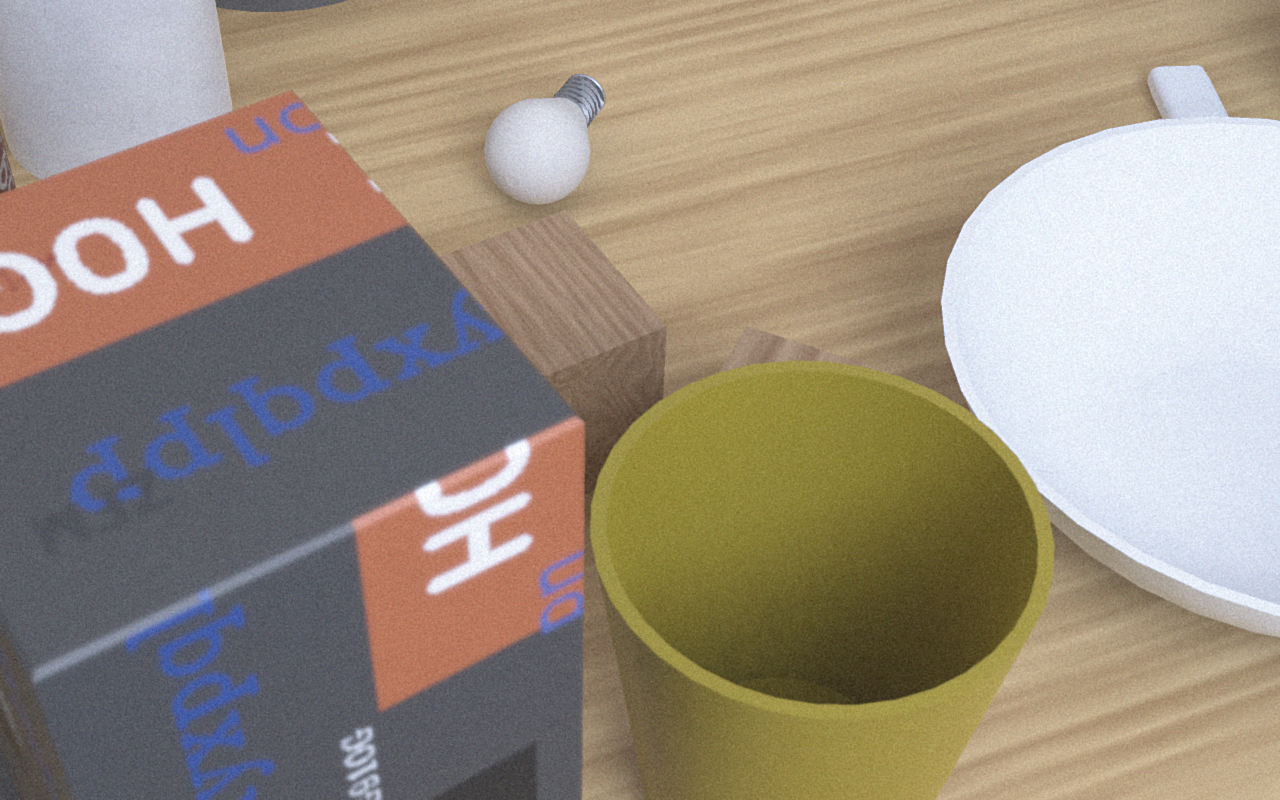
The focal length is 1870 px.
(1) In this picture, how far from the camera is the bulb near (544, 142) (cm)?
Solution: 52.9
(2) From this vantage point, how far off is the cup near (813, 582) (cm)?
Solution: 41.3
(3) Between the bulb near (544, 142) and the cup near (813, 582), how far is it (cm)?
Solution: 17.5
(4) Please tell me whether the spot at (899, 611) or the spot at (1114, 345) is farther from the camera.
Solution: spot at (1114, 345)
(5) What's the distance from my viewpoint to the spot at (526, 315) (cm)?
Solution: 44.9
(6) Of the spot at (102, 278) and the spot at (647, 243), which has the smaller depth?
Solution: spot at (102, 278)
